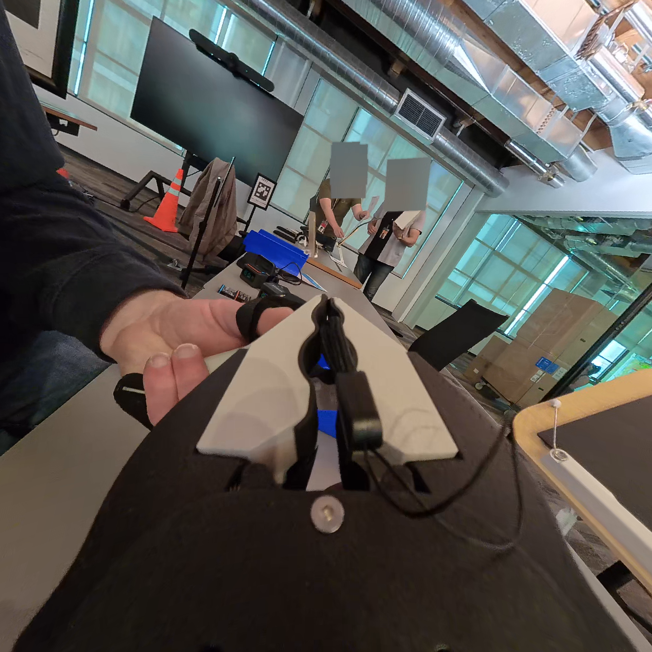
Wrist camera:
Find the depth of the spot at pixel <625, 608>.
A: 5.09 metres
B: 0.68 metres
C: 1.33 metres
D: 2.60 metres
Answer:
C
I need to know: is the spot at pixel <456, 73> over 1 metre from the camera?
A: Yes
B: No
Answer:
A
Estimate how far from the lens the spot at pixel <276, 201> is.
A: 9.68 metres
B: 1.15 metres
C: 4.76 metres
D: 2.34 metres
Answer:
C
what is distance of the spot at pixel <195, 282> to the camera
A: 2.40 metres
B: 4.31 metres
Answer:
A
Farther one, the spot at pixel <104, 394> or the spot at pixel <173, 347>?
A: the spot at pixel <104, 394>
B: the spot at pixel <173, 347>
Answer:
A
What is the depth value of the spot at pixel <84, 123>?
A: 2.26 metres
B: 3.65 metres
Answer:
A
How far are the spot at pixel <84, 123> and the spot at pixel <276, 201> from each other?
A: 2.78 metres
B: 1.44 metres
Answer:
A
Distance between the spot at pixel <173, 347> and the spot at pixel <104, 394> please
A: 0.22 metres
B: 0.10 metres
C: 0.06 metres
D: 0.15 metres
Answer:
D
